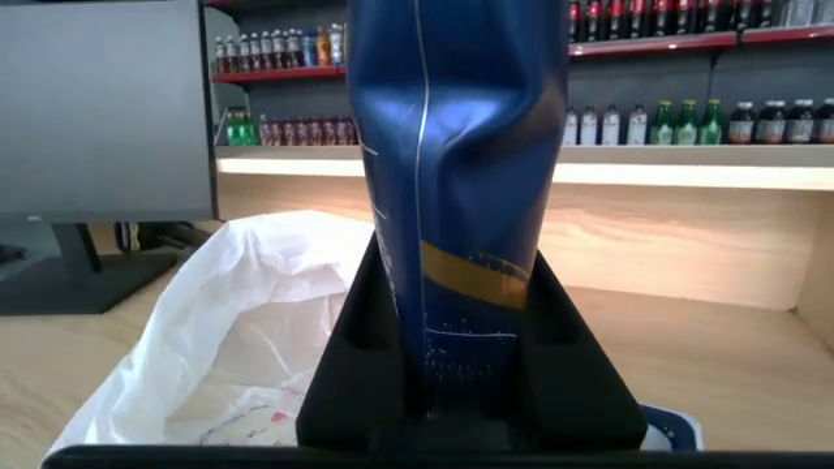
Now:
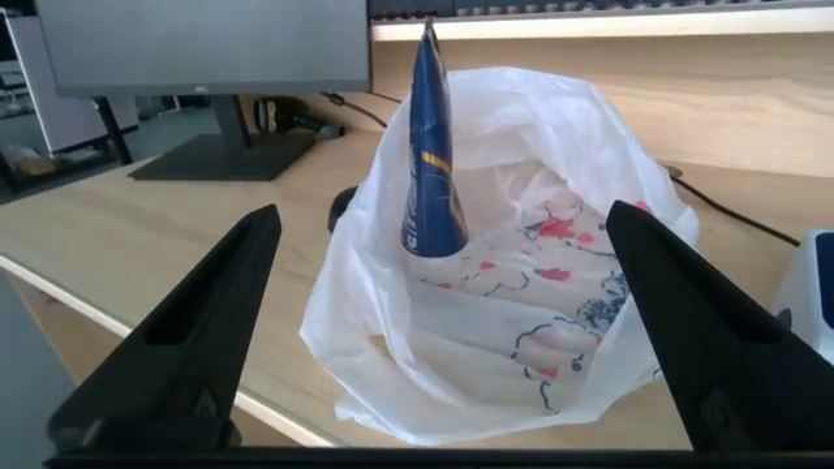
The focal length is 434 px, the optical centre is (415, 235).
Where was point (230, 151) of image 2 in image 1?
[72, 278]
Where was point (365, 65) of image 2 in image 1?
[208, 195]
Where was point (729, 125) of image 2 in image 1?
[545, 247]
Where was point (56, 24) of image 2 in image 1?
out of view
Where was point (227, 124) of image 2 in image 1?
[70, 248]
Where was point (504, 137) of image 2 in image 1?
[319, 272]
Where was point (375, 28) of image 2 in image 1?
[219, 161]
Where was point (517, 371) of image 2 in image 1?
out of view
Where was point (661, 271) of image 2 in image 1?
on the gripper
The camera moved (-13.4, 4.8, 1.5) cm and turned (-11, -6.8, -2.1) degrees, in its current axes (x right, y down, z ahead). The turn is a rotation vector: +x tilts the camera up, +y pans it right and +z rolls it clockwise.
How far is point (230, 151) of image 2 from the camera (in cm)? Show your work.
Match in image 1: (72, 278)
Lens distortion: small
Corrected for the turn = (72, 278) rotated by (11, 6.8, 2.1) degrees = (149, 183)
Disparity in x = 149 - 230 = -81 px
Pixels from centre = 149 - 415 = -266 px
Depth = (focal length * move right - pixels from centre * move ahead) / disparity = (434 * (-13.4) - (-266) * 1.5) / (-81) = (-5815.6 - (-399)) / (-81) = -5416.6 / (-81) = 66.9 cm
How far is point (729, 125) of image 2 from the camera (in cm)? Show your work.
Match in image 1: (545, 247)
Lens distortion: small
Corrected for the turn = (545, 247) rotated by (11, 6.8, 2.1) degrees = (607, 168)
Disparity in x = 607 - 729 = -122 px
Pixels from centre = 607 - 415 = 192 px
Depth = (focal length * move right - pixels from centre * move ahead) / disparity = (434 * (-13.4) - 192 * 1.5) / (-122) = (-5815.6 - 288) / (-122) = -6103.6 / (-122) = 50.0 cm
